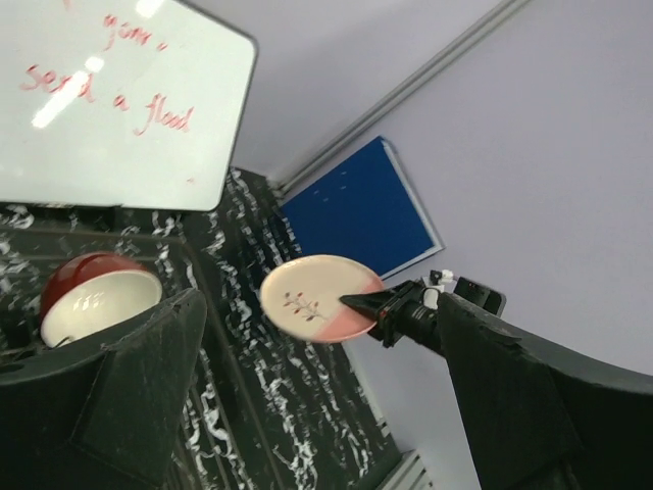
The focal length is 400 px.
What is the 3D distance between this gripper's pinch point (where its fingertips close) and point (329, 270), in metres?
0.590

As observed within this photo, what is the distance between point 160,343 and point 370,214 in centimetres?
79.4

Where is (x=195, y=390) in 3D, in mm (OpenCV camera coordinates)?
(-182, 194, 542)

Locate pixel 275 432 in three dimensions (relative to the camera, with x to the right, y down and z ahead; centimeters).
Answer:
(-8.1, 28.4, 61.3)

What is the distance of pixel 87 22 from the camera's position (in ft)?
1.487

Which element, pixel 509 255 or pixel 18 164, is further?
pixel 509 255

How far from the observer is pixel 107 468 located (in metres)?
0.082

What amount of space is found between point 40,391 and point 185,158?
0.610 metres

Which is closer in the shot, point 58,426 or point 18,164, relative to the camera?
point 58,426

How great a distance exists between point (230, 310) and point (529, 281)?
585mm

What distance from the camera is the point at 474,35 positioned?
0.842m

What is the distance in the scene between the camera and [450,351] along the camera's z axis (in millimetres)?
134

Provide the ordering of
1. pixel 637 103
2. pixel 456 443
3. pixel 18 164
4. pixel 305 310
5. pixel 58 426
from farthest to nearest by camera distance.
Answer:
pixel 456 443 → pixel 637 103 → pixel 305 310 → pixel 18 164 → pixel 58 426

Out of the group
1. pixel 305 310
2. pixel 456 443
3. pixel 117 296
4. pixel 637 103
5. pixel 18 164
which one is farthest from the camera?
pixel 456 443

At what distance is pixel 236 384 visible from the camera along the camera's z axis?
60.3 cm

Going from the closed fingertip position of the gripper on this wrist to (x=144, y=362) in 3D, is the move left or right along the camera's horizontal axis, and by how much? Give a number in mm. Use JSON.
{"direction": "left", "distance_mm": 43}

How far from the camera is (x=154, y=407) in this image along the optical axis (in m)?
0.104

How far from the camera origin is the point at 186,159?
0.624m

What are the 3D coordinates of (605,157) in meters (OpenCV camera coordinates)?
(0.520, -0.171, 0.737)

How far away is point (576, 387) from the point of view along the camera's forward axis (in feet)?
0.222

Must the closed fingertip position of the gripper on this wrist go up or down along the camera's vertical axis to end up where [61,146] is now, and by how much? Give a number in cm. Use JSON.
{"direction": "up", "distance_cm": 14.4}

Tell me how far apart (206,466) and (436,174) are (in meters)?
0.718

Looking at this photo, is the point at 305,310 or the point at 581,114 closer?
the point at 305,310

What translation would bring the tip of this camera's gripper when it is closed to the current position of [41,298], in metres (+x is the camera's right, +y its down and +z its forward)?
(-0.277, 0.029, 0.234)

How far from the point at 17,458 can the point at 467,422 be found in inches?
4.25

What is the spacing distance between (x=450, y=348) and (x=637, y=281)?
2.518ft

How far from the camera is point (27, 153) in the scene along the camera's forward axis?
17.99 inches
